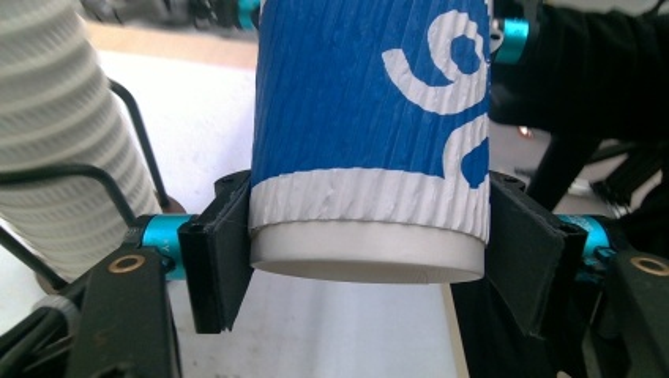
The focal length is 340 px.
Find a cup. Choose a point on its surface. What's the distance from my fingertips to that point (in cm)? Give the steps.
Where the fingertips would meet: pixel (363, 211), depth ~ 11.4 cm
Cup: pixel (371, 118), depth ~ 7.2 cm
Forward = object depth - fingertip depth = 7.2 - 11.4 = -4.2 cm
Right of the fingertips ~ -0.2 cm
Down from the fingertips ~ -2.2 cm
Total distance = sqrt(forward**2 + right**2 + down**2) = sqrt((-4.2)**2 + (-0.2)**2 + (-2.2)**2) = 4.7 cm
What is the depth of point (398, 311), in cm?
27.0
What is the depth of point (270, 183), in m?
0.078
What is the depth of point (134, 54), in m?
0.490
